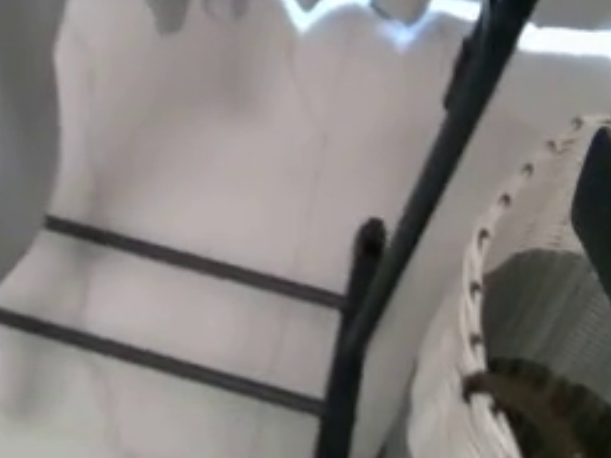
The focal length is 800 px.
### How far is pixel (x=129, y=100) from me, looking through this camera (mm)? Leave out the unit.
1167

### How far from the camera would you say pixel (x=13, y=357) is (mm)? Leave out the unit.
923

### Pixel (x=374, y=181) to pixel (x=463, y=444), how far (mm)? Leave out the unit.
676

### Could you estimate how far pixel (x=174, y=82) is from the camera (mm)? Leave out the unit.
1200

